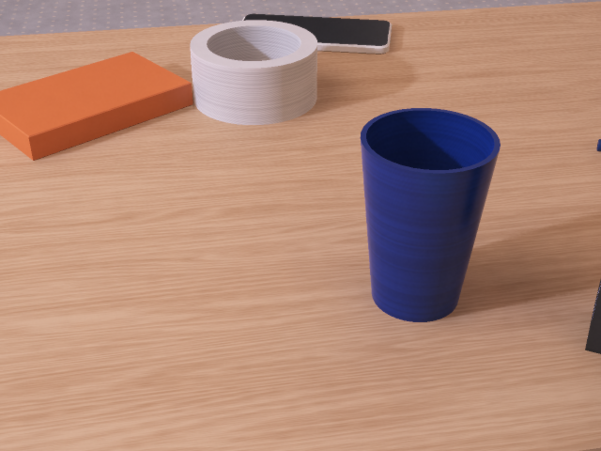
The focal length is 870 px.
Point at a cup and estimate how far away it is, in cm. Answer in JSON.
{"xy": [423, 206], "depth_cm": 43.1}
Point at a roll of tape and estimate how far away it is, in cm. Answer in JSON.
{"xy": [254, 81], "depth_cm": 66.2}
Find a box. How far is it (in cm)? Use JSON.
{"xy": [88, 103], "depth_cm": 66.7}
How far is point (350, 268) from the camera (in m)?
0.525
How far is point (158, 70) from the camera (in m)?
0.720
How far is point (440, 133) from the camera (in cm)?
47.9
